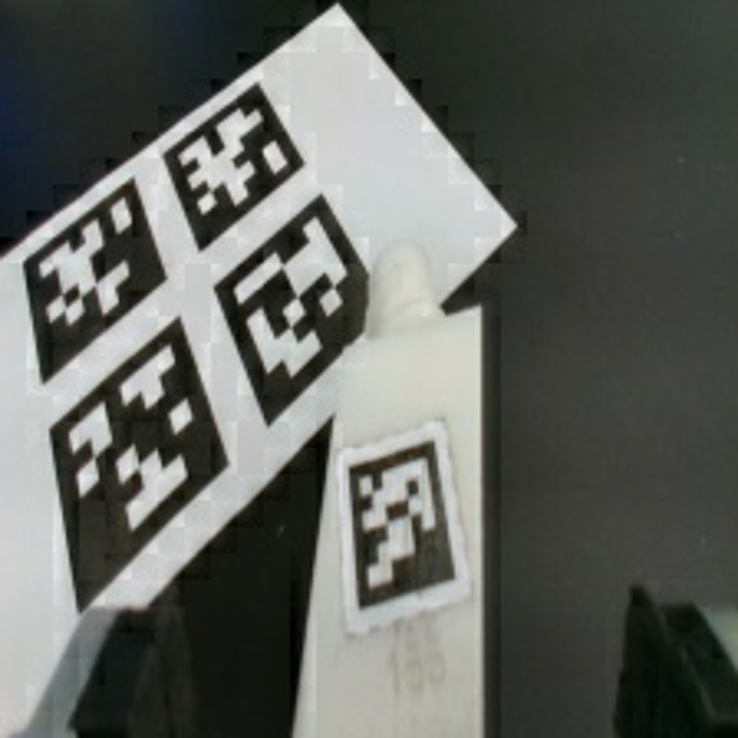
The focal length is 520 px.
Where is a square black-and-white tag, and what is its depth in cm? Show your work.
Position in the image: (400, 528)
Edges: (344, 534), (455, 517)
Apparent size = sqrt((455 - 344)^2 + (534 - 517)^2) = 112 px
Real size ≈ 2.3 cm
Distance = focal length * real size / apparent size = 520 * 2.3 / 112 = 10.7 cm
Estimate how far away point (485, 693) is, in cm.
12.9
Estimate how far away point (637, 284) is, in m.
0.172
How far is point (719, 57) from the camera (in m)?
0.214
